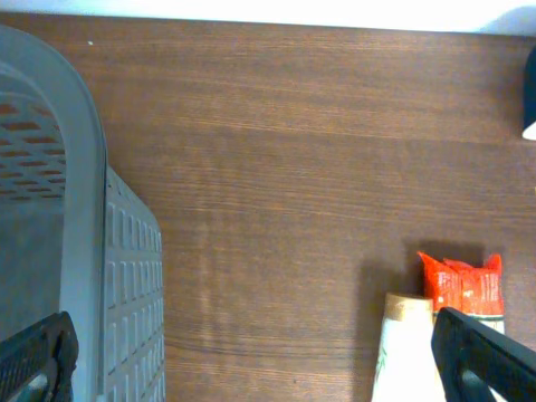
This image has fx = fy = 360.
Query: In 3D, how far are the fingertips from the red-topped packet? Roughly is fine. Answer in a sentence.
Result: The gap is 36 cm.
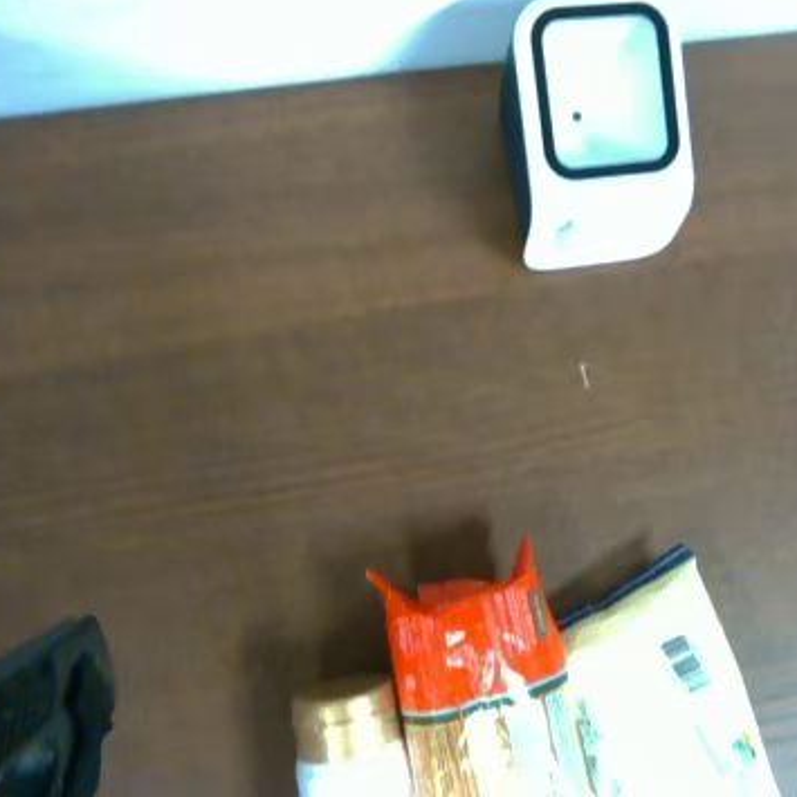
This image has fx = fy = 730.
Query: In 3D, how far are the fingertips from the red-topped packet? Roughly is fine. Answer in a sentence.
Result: The gap is 25 cm.
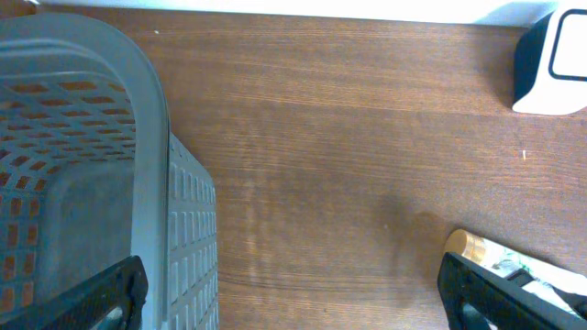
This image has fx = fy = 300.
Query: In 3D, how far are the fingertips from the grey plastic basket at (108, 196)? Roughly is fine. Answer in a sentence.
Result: The gap is 43 cm.
